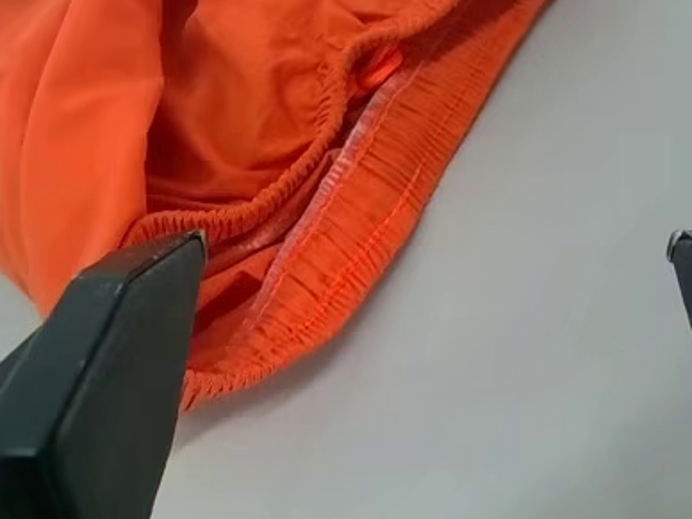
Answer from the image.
[request] Which of these two is further from the camera: the spot at (428, 446), the spot at (304, 216)?
[reply] The spot at (304, 216).
[request] Which of these two is further from the camera: the spot at (557, 480), the spot at (216, 152)?
[reply] The spot at (216, 152).
[request] Camera distance of the spot at (593, 109)? No need to be exact.
[reply] About 20 centimeters.
[request] Need depth of the spot at (257, 102) from the camera. No need to be exact.
[reply] About 23 centimeters.
[request] What is the depth value of the spot at (57, 123)? No need to be exact.
[reply] About 21 centimeters.
[request] What is the distance between the spot at (257, 102) and the spot at (428, 446), measured point to point? No need to be exact.
[reply] About 12 centimeters.
